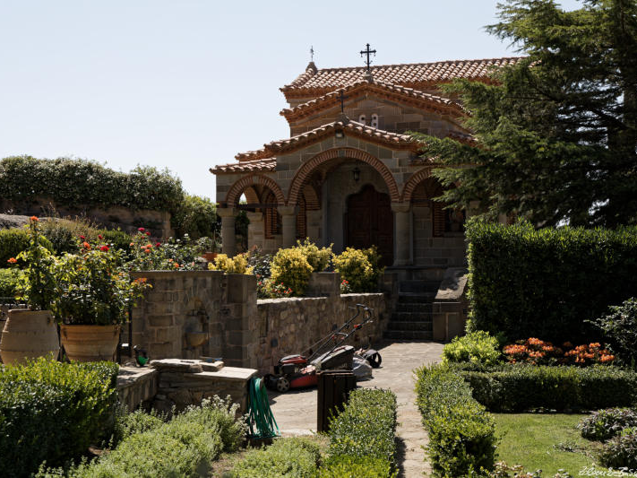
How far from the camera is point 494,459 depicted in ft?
21.6

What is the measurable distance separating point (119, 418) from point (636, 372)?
25.5 feet

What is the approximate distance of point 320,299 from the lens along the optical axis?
1507 centimetres

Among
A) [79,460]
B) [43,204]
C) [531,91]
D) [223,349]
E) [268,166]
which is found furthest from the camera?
[43,204]

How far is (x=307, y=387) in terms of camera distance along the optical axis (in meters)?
12.0

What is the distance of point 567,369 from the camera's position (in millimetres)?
9966

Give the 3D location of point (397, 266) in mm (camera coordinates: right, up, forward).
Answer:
(2506, -882, 20531)

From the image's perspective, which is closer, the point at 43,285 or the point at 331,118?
the point at 43,285

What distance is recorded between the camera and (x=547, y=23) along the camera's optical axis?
614 inches

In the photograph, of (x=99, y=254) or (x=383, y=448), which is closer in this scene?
(x=383, y=448)

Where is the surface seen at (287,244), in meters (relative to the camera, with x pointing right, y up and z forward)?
(-1.04, -0.18, 21.44)

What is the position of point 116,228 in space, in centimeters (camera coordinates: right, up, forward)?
(-815, 43, 2617)

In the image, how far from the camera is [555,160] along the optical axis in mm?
14299

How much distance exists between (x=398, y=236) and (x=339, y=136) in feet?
12.3

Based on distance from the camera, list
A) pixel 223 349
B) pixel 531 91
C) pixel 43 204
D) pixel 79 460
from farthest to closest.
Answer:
pixel 43 204 > pixel 531 91 > pixel 223 349 > pixel 79 460

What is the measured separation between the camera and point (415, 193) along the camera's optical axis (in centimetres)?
2269

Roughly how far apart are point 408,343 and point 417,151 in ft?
22.0

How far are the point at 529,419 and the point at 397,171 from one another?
40.9ft

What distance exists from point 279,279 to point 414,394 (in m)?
5.43

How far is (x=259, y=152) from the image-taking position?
24266 mm

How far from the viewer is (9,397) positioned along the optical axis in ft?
14.4

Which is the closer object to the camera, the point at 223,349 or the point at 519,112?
the point at 223,349

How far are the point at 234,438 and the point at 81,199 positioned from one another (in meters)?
22.2
